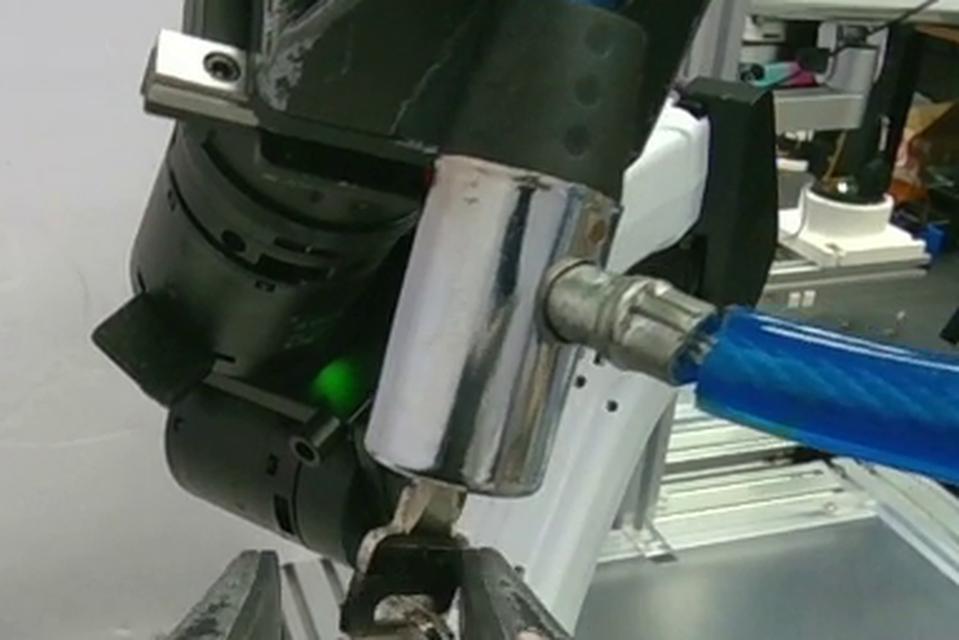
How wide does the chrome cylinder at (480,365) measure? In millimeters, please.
23
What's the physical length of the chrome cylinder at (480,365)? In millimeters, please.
39
